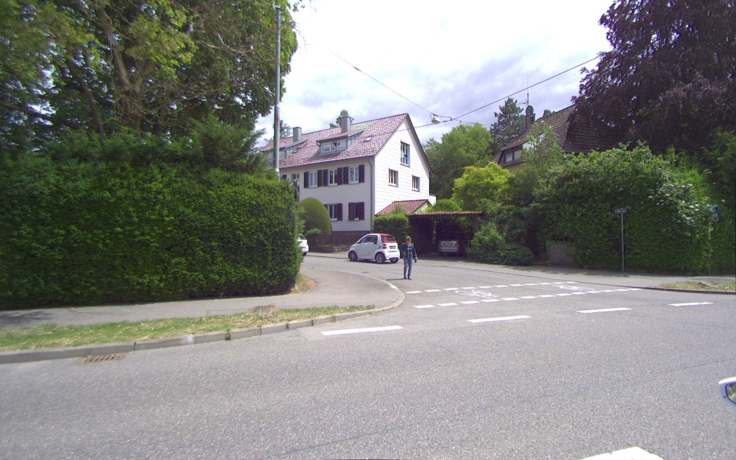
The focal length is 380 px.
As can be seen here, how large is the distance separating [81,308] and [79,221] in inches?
73.0

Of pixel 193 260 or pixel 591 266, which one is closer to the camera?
pixel 193 260

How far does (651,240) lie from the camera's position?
666 inches

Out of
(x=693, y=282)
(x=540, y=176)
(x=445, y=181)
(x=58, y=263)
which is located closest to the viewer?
(x=58, y=263)

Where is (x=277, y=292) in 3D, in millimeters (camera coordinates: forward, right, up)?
(10148, -2510, -1546)

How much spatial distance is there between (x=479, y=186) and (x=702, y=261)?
11.6 m

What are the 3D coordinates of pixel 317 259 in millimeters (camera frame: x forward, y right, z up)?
(19824, -2794, -1341)

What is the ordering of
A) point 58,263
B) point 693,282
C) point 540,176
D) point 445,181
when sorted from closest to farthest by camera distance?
point 58,263 → point 693,282 → point 540,176 → point 445,181

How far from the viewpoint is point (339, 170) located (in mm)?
31253

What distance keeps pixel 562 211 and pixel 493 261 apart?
4.11 metres

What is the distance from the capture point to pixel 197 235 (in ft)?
30.8

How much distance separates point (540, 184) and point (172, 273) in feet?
58.1

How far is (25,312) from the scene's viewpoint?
297 inches

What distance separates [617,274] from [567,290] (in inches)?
238

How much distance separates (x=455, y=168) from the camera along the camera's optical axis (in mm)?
51295

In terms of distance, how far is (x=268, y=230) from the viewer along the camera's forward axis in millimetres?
10022

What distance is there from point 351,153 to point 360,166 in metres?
1.22

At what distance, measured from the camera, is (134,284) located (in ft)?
28.8

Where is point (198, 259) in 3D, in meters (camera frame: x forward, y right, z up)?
(9.36, -4.26, -0.64)

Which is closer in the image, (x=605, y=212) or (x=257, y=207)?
(x=257, y=207)

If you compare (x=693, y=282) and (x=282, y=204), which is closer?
(x=282, y=204)

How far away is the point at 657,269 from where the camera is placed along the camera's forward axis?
16961 mm

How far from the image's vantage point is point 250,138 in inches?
418
